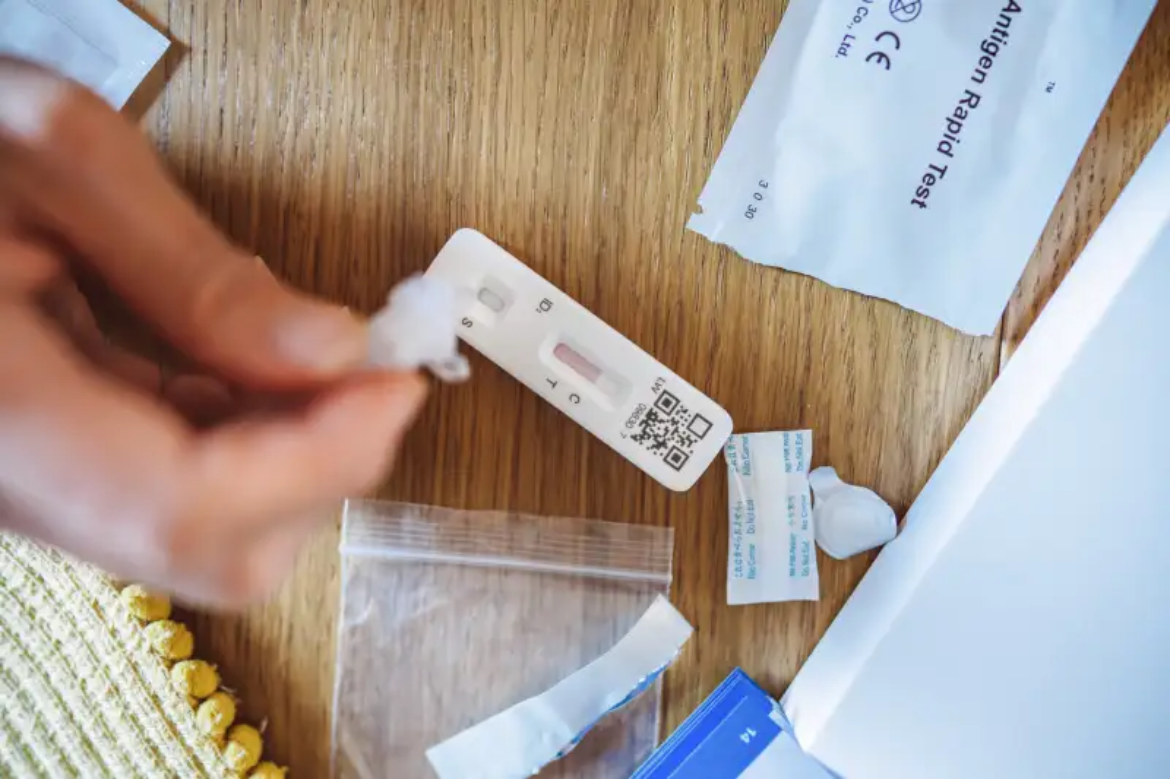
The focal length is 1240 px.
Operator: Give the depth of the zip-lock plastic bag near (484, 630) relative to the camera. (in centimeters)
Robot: 26.2 centimeters.
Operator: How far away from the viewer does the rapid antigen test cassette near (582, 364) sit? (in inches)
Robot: 10.2 inches.
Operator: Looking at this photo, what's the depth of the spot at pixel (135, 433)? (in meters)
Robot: 0.174 meters.
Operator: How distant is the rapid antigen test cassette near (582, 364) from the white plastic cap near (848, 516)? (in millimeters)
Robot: 63 millimeters.
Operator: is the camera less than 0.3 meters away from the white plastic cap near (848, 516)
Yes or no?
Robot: Yes.
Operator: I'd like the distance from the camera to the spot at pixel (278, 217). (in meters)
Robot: 0.258 meters.
